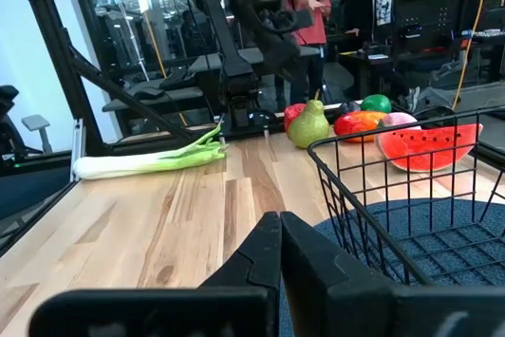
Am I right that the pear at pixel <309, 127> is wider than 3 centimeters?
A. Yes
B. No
A. Yes
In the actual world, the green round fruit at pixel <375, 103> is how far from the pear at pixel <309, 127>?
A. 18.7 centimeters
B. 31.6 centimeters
A. 18.7 centimeters
